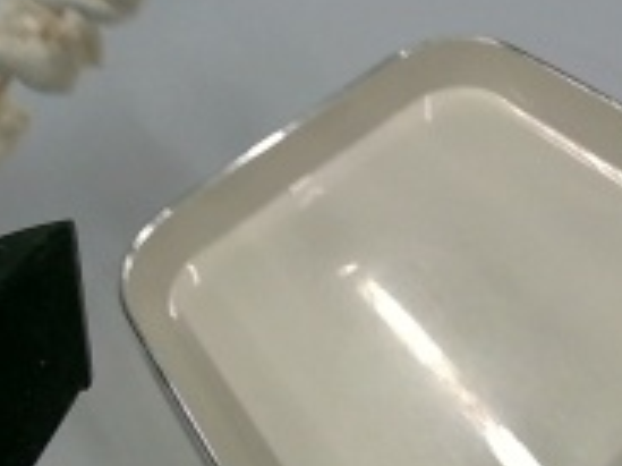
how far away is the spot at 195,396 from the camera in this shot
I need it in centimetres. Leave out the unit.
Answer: 21.1
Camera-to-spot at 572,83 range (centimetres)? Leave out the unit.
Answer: 22.1
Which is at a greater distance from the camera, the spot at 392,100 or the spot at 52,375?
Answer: spot at 392,100
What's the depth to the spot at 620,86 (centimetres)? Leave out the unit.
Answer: 24.1
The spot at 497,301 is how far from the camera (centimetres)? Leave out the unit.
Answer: 20.2
